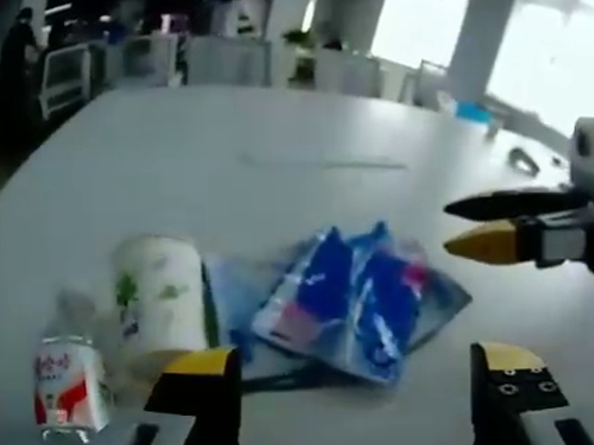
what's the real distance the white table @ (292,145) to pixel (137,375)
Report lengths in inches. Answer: Close to 17 inches.
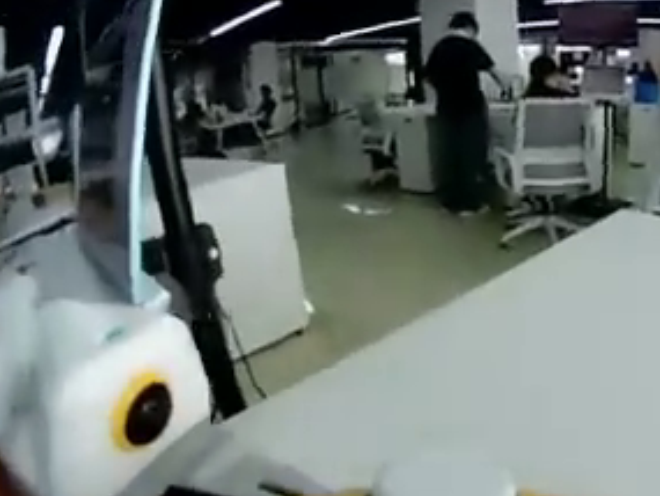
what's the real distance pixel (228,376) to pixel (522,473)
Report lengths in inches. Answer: Close to 14 inches.
